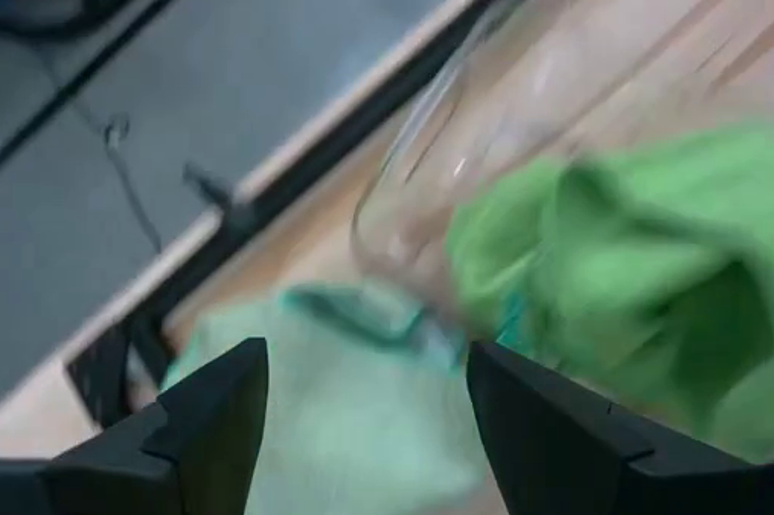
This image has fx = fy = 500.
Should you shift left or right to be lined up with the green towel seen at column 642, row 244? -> Looks like right.
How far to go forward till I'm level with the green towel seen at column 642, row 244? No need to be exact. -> It's 4 inches.
